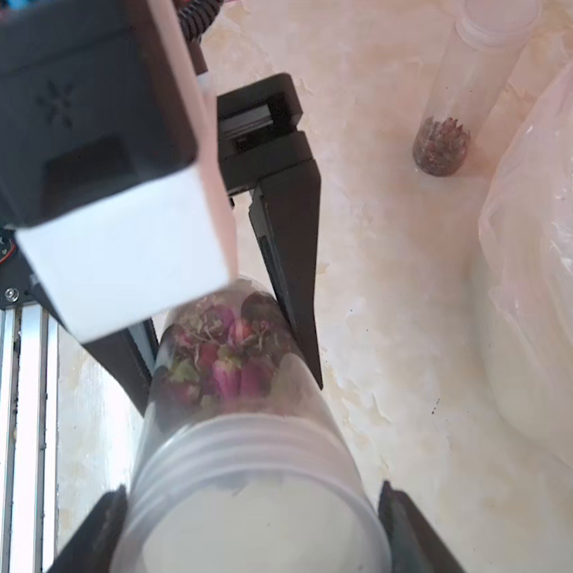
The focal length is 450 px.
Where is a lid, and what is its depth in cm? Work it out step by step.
Location: (500, 9)
Edge pixels: (464, 2), (535, 23)
Size in pixels = √((535 - 464)² + (23 - 2)²) = 74 px
Physical size ≈ 5.0 cm
Distance = focal length × physical size / size in pixels = 450 × 5.0 / 74 = 30.4 cm
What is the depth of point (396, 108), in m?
0.518
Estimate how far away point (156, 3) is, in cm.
6.9
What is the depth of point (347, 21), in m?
0.573
